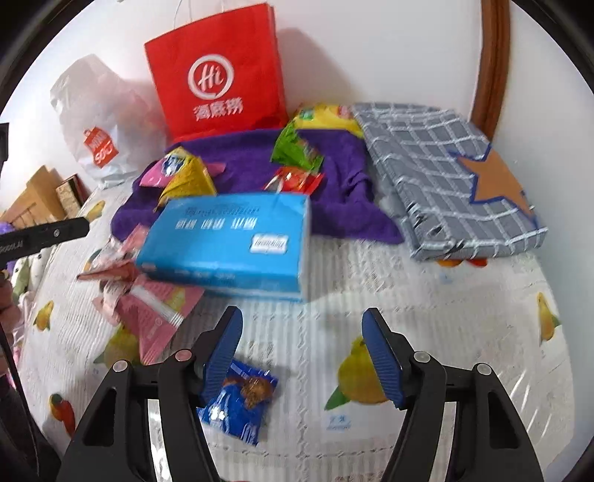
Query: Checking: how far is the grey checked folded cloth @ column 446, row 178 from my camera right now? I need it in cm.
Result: The depth is 26.5 centimetres.
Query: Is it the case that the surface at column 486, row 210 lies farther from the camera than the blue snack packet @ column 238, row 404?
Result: Yes.
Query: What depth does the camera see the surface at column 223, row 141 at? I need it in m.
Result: Around 0.365 metres.
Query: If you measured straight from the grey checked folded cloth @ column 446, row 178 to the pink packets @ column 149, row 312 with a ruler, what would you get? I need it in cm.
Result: Somewhere around 37.9 centimetres.
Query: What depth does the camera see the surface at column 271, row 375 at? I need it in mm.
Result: The camera is 158 millimetres from the surface at column 271, row 375.
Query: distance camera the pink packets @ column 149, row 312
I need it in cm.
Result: Close to 14.9 centimetres.
